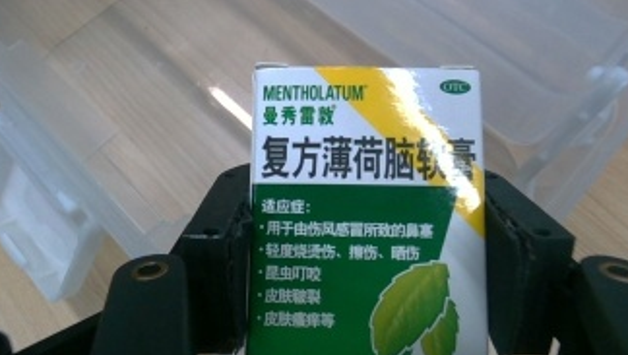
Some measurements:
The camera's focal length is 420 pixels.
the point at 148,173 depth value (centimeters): 26.6
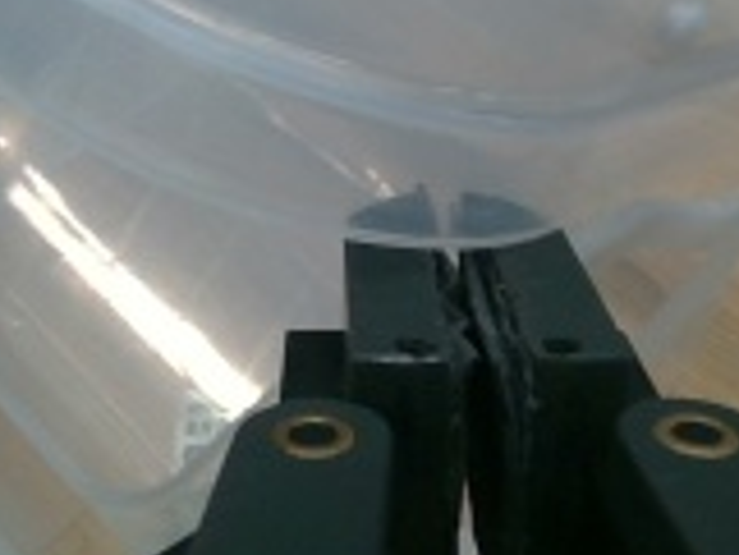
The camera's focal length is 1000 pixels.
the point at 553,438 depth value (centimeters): 8.2
